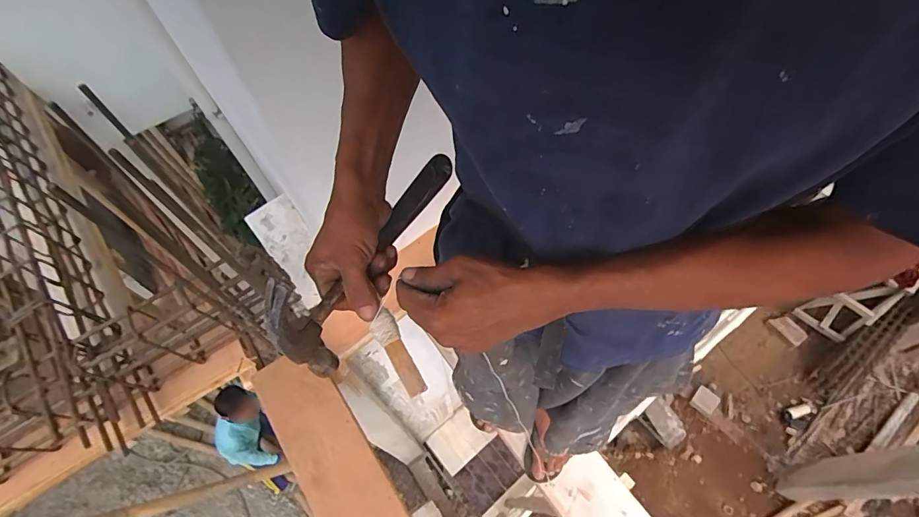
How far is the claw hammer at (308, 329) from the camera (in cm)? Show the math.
Edges: (439, 153), (311, 370)
Actual span across the view ≈ 24.1 cm
Apparent span = sqrt((439 - 311)^2 + (370 - 153)^2) = 252 px
Focal length ≈ 430 px
Depth = focal length * actual span / apparent span = 430 * 24.1 / 252 = 41.1 cm
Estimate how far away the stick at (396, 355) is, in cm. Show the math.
Edges: (378, 309), (421, 394)
Actual span across the view ≈ 8.7 cm
Apparent span = sqrt((421 - 378)^2 + (394 - 309)^2) = 95 px
Depth = focal length * actual span / apparent span = 430 * 8.7 / 95 = 39.4 cm
